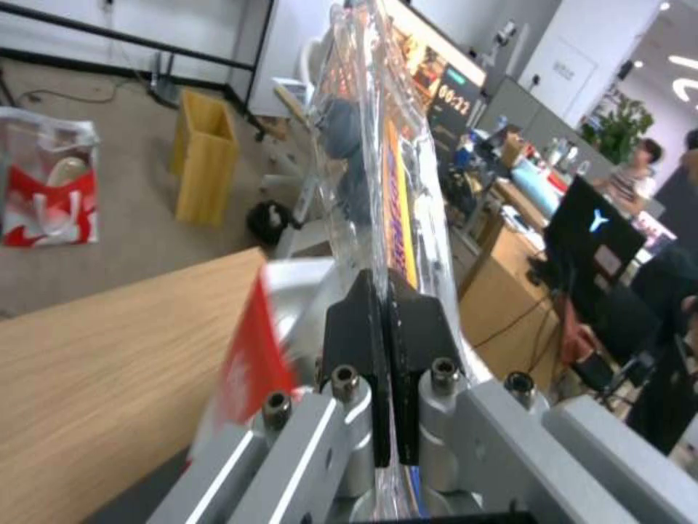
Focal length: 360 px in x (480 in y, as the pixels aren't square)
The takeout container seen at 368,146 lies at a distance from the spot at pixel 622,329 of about 98.4 in.
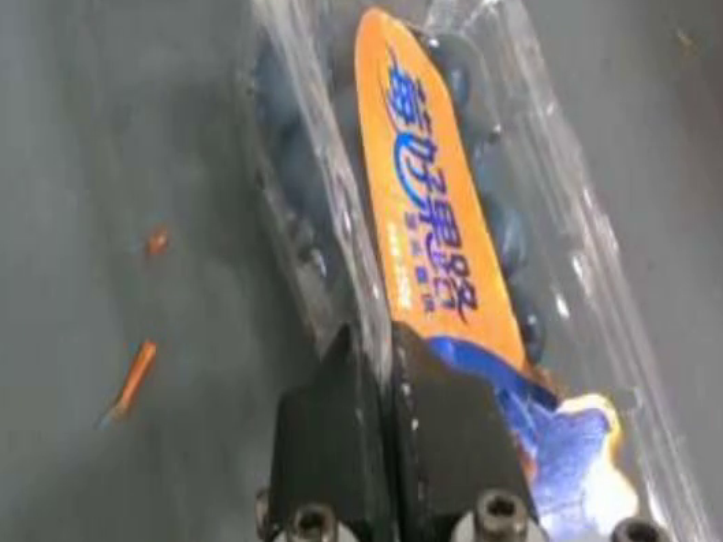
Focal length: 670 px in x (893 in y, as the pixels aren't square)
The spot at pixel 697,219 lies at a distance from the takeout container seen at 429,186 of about 5.9 in.
